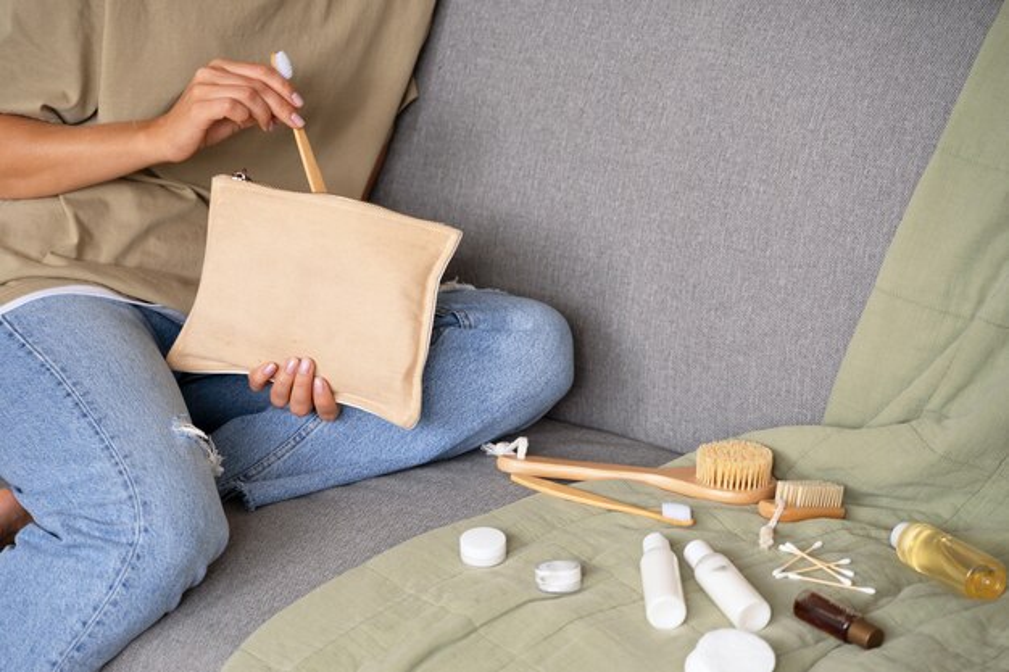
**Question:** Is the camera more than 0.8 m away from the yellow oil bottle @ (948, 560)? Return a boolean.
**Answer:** true

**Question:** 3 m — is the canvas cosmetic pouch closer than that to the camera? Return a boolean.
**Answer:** true

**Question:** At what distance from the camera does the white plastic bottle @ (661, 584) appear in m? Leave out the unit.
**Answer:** 1.53

